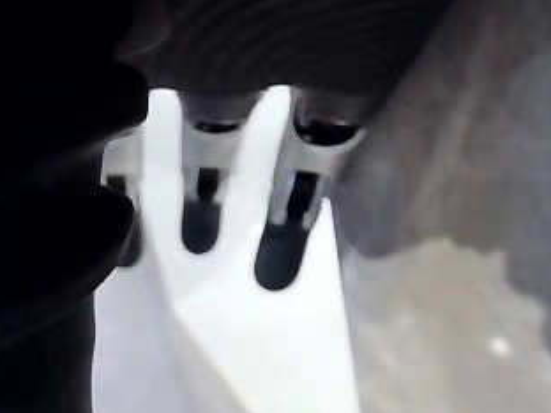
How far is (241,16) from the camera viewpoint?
0.080 meters

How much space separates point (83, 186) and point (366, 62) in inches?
2.08

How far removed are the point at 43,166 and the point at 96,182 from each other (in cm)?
1.2

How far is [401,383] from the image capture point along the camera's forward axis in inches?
6.77

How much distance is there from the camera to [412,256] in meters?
0.156

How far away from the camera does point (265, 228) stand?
0.509 feet

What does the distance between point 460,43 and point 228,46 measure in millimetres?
63

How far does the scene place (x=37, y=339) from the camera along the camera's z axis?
0.063m

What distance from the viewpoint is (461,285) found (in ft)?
0.464

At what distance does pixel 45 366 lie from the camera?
0.066 meters

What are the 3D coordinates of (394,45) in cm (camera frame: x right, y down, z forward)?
(1.8, -2.4, 9.3)

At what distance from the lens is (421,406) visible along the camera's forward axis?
165 millimetres

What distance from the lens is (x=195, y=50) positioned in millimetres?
85

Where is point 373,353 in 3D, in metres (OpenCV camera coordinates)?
(0.033, 0.050, 0.182)

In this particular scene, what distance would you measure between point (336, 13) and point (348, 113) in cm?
3.2

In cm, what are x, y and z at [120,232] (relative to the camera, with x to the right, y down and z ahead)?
(-2.0, 0.3, 6.9)
